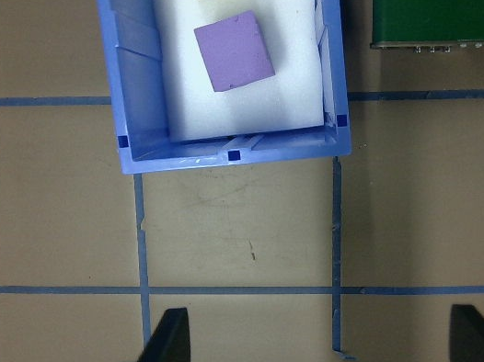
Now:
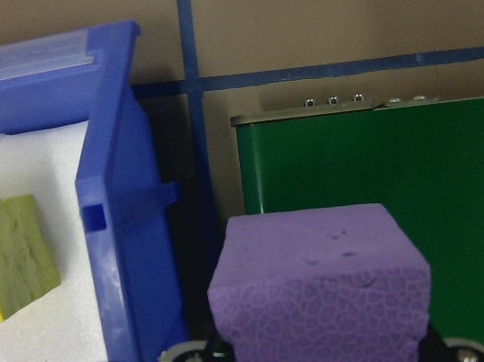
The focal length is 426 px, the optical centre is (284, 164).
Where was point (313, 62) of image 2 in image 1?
out of view
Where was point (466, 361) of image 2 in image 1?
on the gripper
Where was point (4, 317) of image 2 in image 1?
out of view
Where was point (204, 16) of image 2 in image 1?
out of view
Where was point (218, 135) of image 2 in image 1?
out of view
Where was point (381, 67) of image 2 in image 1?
out of view
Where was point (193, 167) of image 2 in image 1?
out of view
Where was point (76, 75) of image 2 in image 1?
out of view
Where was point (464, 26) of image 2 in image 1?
out of view
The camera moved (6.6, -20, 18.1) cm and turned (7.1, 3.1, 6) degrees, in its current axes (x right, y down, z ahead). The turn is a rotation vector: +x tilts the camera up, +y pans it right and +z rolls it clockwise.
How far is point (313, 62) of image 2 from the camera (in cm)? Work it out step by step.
Match in image 1: out of view, so can't triangulate
Depth by eye ≈ 31.3 cm
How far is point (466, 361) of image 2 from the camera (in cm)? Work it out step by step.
Match in image 1: it moves with the camera, so can't triangulate
Depth by eye ≈ 10.5 cm
